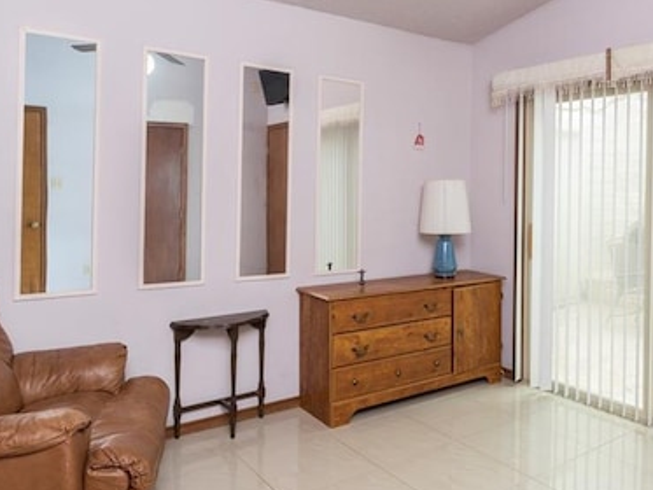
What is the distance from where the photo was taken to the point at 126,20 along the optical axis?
9.88ft

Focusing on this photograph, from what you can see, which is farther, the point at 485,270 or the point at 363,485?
the point at 485,270

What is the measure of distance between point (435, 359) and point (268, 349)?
105 cm

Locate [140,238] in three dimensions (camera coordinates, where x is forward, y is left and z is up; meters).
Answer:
(3.15, 0.96, 0.04)

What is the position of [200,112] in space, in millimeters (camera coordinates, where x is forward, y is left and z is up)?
(3220, 690, 743)

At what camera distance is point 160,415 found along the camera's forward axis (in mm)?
2554

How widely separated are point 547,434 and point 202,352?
1.99 meters

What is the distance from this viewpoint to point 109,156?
3.02 meters

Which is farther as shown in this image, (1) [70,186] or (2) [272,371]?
(2) [272,371]

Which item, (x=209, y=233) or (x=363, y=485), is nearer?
(x=363, y=485)

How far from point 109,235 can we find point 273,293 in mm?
988

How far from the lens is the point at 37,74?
2.84 m

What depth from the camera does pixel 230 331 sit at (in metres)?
3.25

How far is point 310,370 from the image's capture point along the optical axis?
3.52m

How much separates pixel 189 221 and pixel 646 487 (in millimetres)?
2635

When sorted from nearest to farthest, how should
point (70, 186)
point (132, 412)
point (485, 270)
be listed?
point (132, 412)
point (70, 186)
point (485, 270)

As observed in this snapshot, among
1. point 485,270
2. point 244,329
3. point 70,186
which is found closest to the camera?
point 70,186

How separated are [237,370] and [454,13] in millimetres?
2646

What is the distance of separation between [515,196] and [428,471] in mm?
1982

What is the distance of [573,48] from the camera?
134 inches

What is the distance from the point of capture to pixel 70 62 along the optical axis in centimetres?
291

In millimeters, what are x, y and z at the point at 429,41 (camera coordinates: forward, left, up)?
(3993, -757, 1495)

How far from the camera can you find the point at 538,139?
3646 mm
